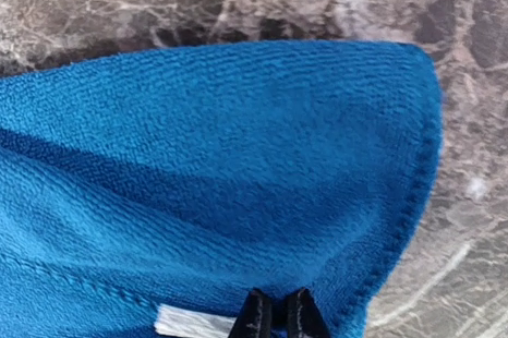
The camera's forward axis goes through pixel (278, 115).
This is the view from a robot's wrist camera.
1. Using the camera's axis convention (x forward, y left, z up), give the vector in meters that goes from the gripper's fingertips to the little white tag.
(-0.003, 0.029, -0.005)
